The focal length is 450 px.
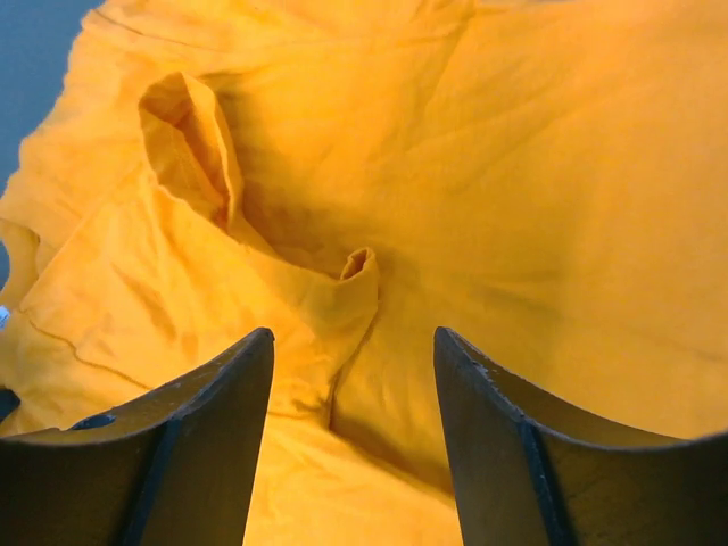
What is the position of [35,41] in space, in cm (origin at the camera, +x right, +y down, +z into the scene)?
(-20.1, -14.4, 27.0)

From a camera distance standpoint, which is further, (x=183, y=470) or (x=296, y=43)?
(x=296, y=43)

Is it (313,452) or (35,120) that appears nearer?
(313,452)

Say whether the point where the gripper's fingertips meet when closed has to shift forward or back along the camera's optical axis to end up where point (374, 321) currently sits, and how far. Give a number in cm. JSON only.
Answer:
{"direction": "forward", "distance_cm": 3.1}

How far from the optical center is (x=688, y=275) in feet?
0.449

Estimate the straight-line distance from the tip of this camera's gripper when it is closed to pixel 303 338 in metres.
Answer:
0.040

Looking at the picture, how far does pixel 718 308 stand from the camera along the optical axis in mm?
134

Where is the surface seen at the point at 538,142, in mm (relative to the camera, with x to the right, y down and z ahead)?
(61, -47, 154)

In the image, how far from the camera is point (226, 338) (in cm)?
20.4

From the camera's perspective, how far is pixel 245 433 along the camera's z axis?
0.369 ft

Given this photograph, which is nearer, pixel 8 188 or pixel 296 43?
pixel 296 43

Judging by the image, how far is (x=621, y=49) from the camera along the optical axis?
142 millimetres

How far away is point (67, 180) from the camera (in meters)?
0.246

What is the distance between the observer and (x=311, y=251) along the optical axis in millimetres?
192

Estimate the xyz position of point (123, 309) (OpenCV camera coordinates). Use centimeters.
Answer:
(-12.5, 1.7, 23.0)

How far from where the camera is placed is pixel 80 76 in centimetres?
23.4

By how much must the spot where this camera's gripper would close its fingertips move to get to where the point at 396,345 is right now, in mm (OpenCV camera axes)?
(16, 7, 26)

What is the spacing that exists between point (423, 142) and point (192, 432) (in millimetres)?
132

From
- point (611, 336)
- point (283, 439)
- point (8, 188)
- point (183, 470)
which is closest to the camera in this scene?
point (183, 470)

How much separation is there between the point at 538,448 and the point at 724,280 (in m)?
0.110

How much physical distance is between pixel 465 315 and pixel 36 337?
9.35 inches

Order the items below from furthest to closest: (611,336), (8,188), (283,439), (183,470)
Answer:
(8,188), (283,439), (611,336), (183,470)

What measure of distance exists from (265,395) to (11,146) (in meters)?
0.271

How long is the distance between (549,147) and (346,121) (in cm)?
8.0

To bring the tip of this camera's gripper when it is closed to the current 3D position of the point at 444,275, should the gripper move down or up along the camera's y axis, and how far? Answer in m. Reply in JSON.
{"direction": "up", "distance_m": 0.021}

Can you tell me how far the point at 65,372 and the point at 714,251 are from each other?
297mm

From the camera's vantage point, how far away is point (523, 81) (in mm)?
155
